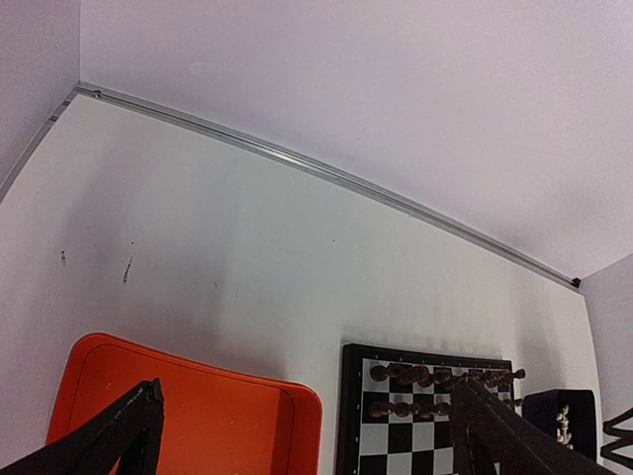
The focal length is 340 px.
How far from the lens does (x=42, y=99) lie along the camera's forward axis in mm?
277

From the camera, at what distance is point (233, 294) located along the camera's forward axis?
303 mm

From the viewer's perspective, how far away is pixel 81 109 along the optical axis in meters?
0.316

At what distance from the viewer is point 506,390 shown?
14.68 inches

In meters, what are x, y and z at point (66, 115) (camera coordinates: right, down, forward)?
(-0.277, -0.135, 0.304)

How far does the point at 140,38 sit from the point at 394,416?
0.486 m

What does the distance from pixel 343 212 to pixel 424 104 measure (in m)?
0.165

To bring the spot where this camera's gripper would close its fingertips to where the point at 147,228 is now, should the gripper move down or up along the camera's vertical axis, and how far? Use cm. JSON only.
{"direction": "up", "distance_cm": 5.7}

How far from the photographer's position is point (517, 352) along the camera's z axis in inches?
17.32

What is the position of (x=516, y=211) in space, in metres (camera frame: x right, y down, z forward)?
(0.362, -0.036, 0.505)

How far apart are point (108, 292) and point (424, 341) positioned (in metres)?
0.342

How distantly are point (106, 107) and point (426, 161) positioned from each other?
0.421 meters

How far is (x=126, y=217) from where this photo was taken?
0.951 ft

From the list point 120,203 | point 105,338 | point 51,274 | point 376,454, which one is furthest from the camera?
point 120,203

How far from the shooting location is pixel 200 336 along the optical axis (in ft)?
0.888

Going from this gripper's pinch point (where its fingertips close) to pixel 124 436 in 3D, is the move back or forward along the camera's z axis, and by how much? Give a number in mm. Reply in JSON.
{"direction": "back", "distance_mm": 25}

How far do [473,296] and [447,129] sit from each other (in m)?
0.242

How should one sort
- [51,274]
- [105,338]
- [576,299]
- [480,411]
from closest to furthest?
1. [480,411]
2. [105,338]
3. [51,274]
4. [576,299]

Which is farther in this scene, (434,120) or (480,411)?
(434,120)

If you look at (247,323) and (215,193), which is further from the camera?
(215,193)

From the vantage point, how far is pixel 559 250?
0.595m

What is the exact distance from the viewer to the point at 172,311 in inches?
10.64

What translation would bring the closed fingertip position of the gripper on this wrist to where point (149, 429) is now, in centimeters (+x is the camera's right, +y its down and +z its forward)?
(-4.7, 0.7, -1.1)

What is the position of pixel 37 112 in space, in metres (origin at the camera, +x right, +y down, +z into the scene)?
(-0.303, -0.134, 0.277)

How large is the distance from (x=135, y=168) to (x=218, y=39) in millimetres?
163

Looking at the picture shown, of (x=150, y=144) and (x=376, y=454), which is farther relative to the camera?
(x=150, y=144)

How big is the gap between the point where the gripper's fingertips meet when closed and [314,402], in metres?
0.161
